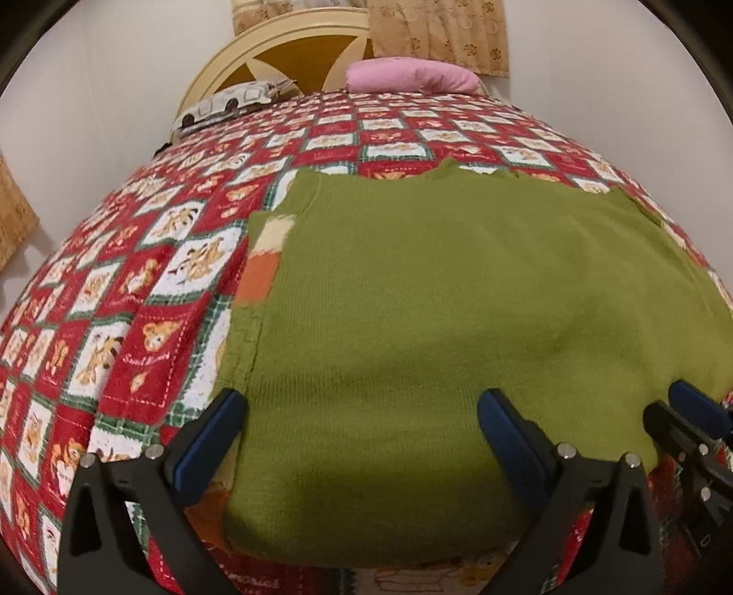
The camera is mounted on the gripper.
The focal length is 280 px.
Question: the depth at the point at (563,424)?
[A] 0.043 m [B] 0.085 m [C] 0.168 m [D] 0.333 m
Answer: B

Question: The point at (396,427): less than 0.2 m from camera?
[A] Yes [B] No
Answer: A

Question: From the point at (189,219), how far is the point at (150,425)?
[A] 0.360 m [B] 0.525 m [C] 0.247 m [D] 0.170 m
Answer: C

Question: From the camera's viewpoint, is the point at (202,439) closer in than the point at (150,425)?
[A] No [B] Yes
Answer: B

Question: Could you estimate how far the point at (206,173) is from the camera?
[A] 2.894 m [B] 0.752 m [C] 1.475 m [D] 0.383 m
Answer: D

